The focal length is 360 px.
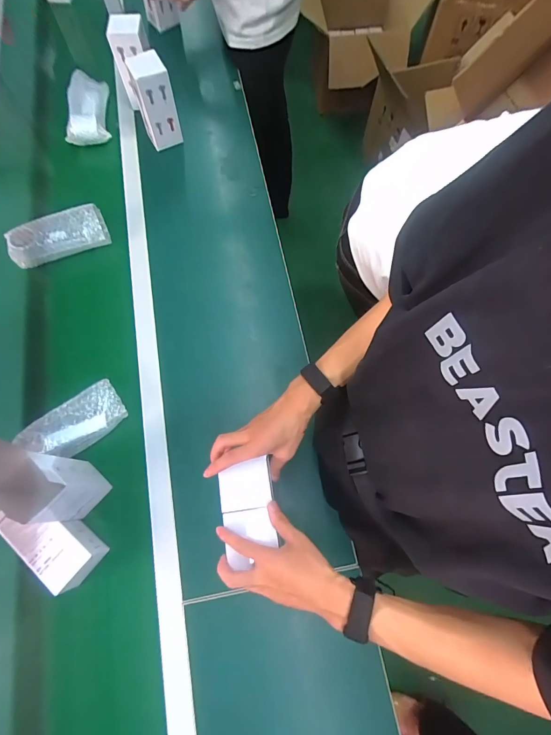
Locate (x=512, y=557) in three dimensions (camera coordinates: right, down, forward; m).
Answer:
(0.174, 0.140, 0.265)

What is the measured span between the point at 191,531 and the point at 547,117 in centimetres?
70.7

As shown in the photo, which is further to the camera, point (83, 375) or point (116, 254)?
point (83, 375)

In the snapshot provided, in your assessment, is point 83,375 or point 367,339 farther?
point 83,375

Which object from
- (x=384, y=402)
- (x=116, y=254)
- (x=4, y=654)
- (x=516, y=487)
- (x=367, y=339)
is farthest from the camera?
(x=116, y=254)

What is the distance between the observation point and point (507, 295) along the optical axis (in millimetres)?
238

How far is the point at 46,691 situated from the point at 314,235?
1946 mm

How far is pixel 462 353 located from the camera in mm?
273

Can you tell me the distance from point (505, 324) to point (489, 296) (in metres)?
0.024

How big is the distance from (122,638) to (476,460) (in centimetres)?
82.9

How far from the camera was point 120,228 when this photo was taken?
42.24 inches

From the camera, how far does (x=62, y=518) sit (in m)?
0.573

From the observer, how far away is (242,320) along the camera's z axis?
742 millimetres

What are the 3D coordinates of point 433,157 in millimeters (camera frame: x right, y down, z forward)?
(282, -376, 659)

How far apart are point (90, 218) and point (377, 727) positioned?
1093 mm

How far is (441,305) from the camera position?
0.927 ft

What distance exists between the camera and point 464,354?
27.1 cm

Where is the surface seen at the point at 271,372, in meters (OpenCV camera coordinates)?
(-0.011, 0.011, 0.756)

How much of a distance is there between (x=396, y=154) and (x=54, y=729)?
4.023 ft

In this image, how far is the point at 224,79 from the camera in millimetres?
994

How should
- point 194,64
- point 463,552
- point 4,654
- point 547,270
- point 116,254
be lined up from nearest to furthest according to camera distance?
point 547,270, point 463,552, point 4,654, point 116,254, point 194,64

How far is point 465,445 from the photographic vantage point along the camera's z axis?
0.943 ft

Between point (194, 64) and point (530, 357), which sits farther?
point (194, 64)
